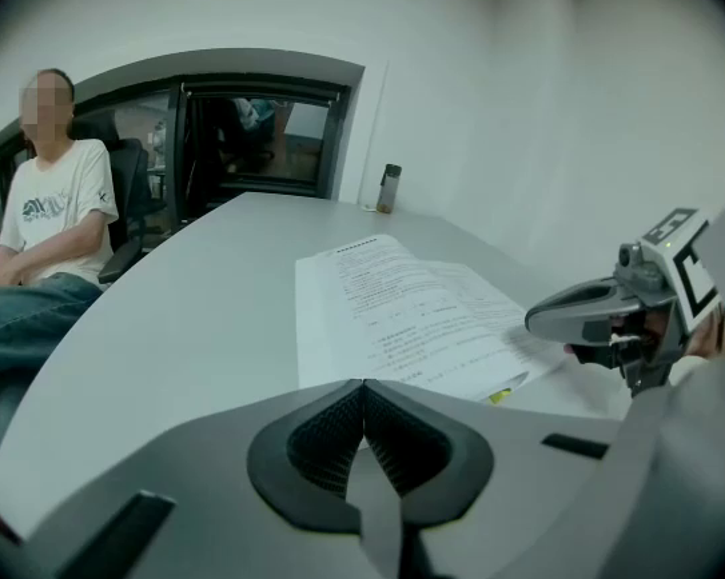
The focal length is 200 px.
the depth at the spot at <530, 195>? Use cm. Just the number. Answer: 59.5
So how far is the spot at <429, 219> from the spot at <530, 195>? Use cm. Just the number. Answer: 44.5
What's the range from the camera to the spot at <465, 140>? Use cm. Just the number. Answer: 82.3
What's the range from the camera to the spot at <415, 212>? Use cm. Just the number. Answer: 99.8
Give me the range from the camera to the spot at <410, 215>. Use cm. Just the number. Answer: 89.5
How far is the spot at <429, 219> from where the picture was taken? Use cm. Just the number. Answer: 89.5
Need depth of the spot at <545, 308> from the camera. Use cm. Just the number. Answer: 14.8
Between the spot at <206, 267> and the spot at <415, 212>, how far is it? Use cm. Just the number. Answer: 98.4
